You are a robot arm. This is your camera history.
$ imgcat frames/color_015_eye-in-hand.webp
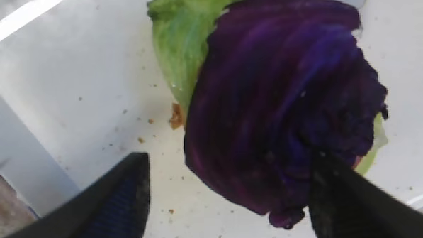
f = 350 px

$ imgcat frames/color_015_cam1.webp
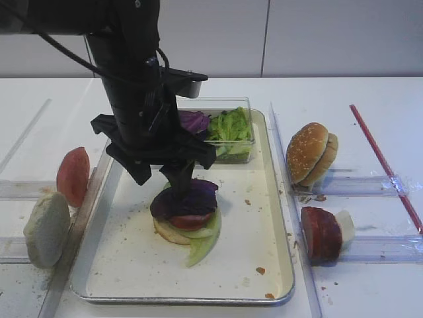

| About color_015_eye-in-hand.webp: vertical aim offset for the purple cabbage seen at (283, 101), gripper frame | 0.021 m up |
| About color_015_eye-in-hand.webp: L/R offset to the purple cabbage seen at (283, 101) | 0.020 m right |
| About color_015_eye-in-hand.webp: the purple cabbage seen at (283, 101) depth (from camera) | 0.129 m |
